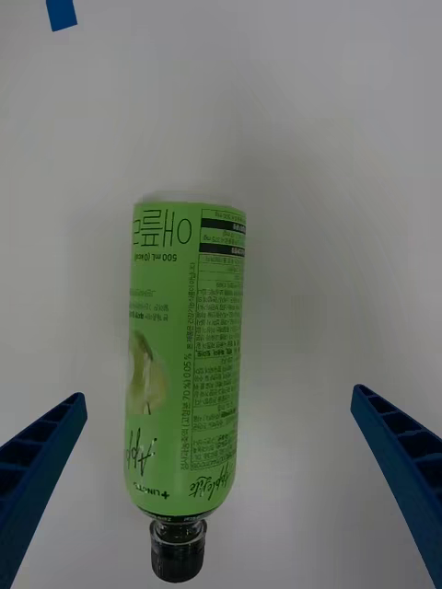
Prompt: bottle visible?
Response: yep

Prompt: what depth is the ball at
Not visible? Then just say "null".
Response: null

